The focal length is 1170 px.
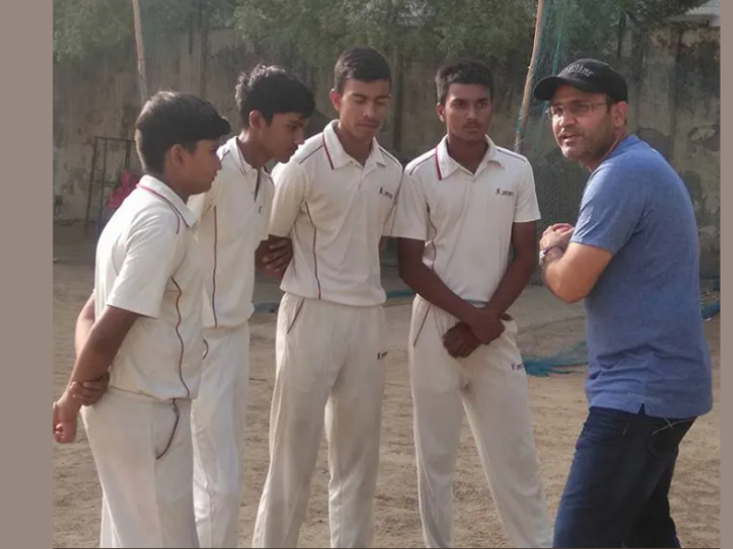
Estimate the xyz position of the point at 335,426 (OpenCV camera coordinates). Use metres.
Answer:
(-0.11, 0.54, 4.12)

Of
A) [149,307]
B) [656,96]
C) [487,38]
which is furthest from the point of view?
[656,96]

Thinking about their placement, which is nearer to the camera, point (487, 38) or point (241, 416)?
point (241, 416)

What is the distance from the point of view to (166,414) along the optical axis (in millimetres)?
3140

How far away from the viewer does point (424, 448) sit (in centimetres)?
419

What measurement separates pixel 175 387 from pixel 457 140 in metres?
1.64

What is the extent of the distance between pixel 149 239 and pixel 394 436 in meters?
3.58

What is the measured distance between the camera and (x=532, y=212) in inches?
170

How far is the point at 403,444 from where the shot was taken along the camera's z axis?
20.5 ft

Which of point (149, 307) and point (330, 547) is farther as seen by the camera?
point (330, 547)

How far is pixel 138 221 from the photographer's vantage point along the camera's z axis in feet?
10.0

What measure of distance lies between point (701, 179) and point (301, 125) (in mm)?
7381

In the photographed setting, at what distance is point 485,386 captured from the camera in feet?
13.8

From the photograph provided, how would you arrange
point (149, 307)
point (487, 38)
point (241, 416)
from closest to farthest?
point (149, 307) < point (241, 416) < point (487, 38)

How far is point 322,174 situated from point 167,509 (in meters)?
1.43

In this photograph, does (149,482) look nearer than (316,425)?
Yes

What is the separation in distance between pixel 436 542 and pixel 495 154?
1443 mm

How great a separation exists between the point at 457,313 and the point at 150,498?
57.2 inches

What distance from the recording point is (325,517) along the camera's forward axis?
16.7 feet

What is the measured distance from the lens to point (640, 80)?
983 centimetres

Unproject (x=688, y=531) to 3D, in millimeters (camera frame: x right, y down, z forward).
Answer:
(1401, 1117, 5059)

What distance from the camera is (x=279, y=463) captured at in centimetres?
406

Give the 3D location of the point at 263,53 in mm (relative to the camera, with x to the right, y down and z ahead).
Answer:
(-947, -2041, 10807)
